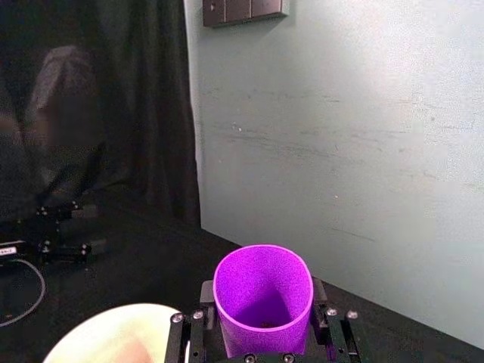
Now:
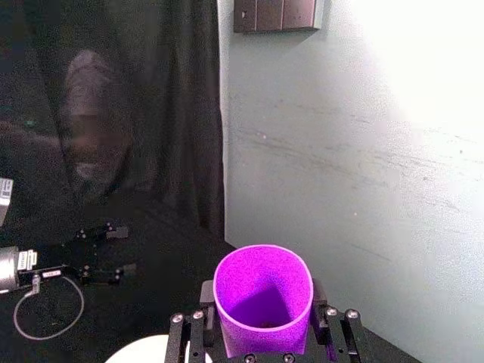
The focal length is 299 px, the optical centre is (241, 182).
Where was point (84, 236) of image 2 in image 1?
[45, 213]
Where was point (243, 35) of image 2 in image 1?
[213, 28]
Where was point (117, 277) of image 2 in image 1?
[83, 252]
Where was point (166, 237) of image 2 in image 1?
[140, 230]
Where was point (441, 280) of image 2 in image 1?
[425, 253]
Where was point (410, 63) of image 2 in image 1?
[377, 39]
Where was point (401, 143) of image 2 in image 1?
[375, 118]
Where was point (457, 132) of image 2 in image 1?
[427, 100]
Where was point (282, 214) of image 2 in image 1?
[262, 207]
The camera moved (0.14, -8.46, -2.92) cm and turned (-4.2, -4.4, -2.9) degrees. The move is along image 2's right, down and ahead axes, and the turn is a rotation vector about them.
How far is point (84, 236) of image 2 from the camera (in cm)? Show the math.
In image 1: (45, 213)
Lens distortion: small
Corrected for the turn = (45, 213) rotated by (4.2, 4.4, 2.9) degrees = (76, 181)
Disparity in y = 181 - 236 = -55 px
Pixels from centre = 181 - 182 = -1 px
Depth = (focal length * move down - pixels from centre * move ahead) / disparity = (299 * (-8.46) - (-1) * (-2.92)) / (-55) = (-2529.54 - 2.92) / (-55) = -2532.46 / (-55) = 46.0 cm
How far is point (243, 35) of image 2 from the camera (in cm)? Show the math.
In image 1: (213, 28)
Lens distortion: small
Corrected for the turn = (213, 28) rotated by (4.2, 4.4, 2.9) degrees = (244, -1)
Disparity in y = -1 - 35 = -36 px
Pixels from centre = -1 - 182 = -183 px
Depth = (focal length * move down - pixels from centre * move ahead) / disparity = (299 * (-8.46) - (-183) * (-2.92)) / (-36) = (-2529.54 - 534.36) / (-36) = -3063.9 / (-36) = 85.1 cm
